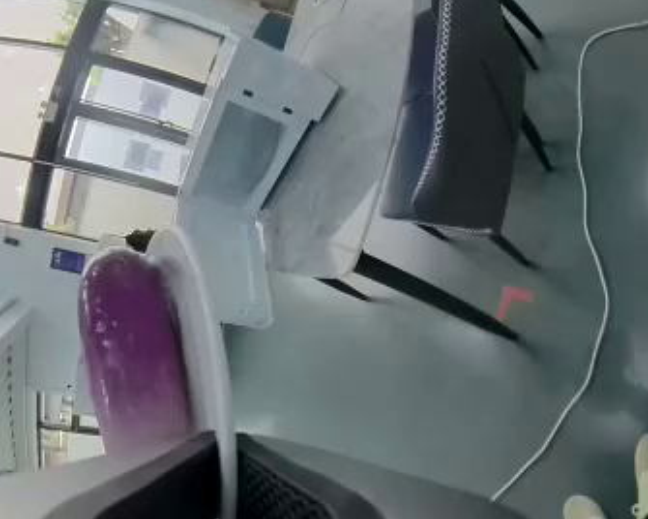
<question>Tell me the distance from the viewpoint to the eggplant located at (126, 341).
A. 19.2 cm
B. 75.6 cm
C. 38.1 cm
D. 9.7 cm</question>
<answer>D</answer>
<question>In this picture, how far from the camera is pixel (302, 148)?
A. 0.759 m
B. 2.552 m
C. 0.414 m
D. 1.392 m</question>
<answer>A</answer>
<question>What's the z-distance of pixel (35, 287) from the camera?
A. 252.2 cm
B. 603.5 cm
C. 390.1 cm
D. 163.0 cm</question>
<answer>A</answer>
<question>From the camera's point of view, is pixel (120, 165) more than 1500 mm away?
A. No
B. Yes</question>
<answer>B</answer>
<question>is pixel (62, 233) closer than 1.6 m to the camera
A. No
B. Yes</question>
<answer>A</answer>
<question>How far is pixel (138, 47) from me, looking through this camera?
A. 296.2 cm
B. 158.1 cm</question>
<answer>A</answer>
